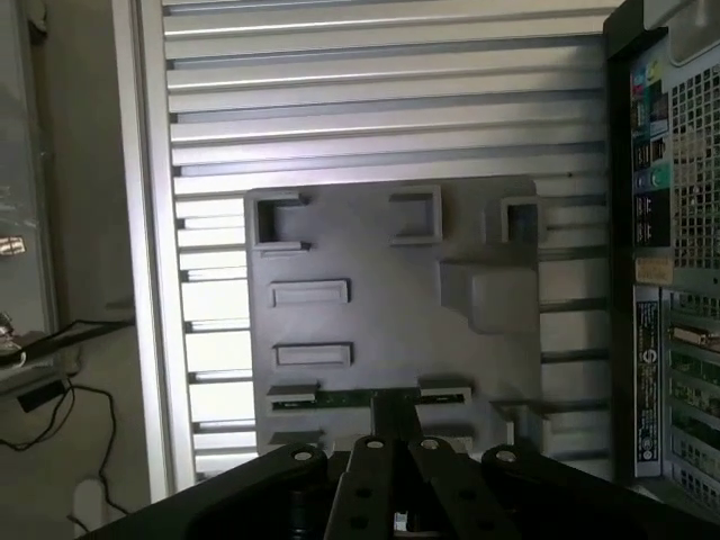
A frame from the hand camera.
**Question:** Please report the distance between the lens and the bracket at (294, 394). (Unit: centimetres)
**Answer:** 31.3 centimetres

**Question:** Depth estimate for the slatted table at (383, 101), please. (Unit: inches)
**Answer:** 13.1 inches

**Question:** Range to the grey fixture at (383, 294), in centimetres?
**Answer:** 33.0 centimetres

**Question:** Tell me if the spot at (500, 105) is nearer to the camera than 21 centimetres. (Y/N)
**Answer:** N

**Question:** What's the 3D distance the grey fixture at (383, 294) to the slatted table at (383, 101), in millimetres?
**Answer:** 144 millimetres

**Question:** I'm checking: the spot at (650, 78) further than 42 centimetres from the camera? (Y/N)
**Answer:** N

